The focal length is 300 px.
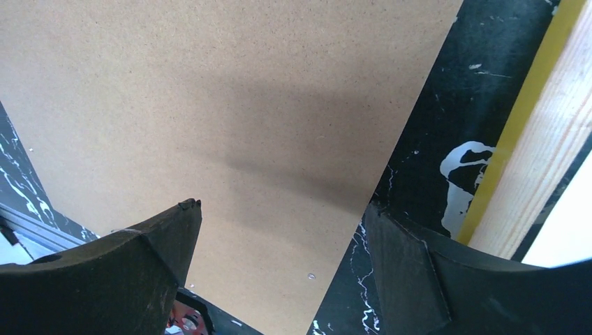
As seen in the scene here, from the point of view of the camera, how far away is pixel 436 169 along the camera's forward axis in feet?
0.414

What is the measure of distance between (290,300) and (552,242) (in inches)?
6.47

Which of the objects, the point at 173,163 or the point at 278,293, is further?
the point at 278,293

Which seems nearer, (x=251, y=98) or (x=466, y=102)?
(x=466, y=102)

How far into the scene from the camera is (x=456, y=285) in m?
0.066

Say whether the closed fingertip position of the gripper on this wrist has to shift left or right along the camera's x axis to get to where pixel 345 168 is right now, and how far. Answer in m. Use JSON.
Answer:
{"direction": "right", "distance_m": 0.031}

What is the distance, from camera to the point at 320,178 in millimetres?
152

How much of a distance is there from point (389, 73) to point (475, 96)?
0.101 feet

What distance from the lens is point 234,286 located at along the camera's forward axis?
0.820ft

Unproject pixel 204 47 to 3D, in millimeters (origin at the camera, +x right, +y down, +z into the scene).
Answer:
(-42, -57, 139)

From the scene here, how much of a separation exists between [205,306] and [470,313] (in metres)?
0.310

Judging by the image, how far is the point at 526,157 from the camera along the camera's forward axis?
10.3cm

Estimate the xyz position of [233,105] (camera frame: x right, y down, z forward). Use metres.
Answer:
(-0.031, -0.032, 0.149)

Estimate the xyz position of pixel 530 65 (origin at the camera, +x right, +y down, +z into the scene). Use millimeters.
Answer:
(74, -33, 95)

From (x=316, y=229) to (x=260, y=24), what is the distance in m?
0.108

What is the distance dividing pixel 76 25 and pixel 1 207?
1.415 feet

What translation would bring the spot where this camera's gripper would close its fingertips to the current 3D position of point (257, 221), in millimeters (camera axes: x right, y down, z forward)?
(-17, 14, 41)

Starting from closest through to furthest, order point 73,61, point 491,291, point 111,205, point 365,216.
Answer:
point 491,291
point 365,216
point 73,61
point 111,205

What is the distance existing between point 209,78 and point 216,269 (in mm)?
163

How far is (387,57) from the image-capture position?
110mm

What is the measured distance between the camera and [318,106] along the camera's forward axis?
13.1cm

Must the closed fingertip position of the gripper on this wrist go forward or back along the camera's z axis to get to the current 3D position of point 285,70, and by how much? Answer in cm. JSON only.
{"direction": "back", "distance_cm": 2.1}

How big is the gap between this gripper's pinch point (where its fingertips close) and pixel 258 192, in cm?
3.0

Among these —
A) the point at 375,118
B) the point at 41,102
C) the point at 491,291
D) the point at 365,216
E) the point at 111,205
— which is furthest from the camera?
the point at 111,205

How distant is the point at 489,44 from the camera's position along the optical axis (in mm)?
96

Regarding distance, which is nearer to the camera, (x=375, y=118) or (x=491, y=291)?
(x=491, y=291)

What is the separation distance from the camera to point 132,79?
170 millimetres
